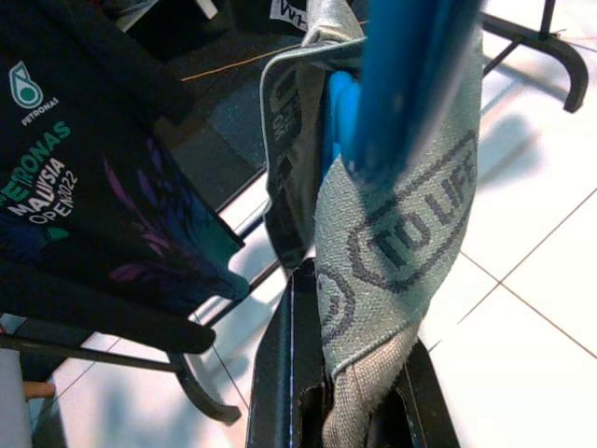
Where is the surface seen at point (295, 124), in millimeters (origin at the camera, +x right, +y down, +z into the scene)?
(0, -26, 106)

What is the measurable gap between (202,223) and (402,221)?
673 millimetres

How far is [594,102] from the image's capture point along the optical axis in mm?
822

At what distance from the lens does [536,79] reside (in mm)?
893

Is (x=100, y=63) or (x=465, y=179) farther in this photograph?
(x=100, y=63)

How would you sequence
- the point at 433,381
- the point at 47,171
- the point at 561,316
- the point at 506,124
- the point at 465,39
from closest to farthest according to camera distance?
1. the point at 465,39
2. the point at 433,381
3. the point at 47,171
4. the point at 561,316
5. the point at 506,124

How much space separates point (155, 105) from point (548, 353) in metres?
0.757

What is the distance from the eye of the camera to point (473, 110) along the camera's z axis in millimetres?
67

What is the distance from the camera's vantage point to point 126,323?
555 mm

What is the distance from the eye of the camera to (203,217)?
0.708 meters

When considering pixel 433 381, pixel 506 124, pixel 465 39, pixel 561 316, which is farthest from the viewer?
pixel 506 124

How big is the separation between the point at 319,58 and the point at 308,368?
6.4 centimetres

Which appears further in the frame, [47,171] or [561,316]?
[561,316]

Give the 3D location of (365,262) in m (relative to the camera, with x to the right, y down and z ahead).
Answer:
(0.011, 0.007, 0.062)

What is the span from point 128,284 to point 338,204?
58.0 cm

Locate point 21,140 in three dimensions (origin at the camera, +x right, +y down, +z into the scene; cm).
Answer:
(-30.8, -8.9, 43.2)

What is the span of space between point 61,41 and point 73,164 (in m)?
0.144

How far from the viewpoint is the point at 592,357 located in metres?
0.631

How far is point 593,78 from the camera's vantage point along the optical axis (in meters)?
0.845

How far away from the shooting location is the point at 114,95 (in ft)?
1.675

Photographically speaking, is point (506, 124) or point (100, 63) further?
point (506, 124)

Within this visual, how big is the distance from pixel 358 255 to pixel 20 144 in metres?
0.496

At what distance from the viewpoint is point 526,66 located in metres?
0.919
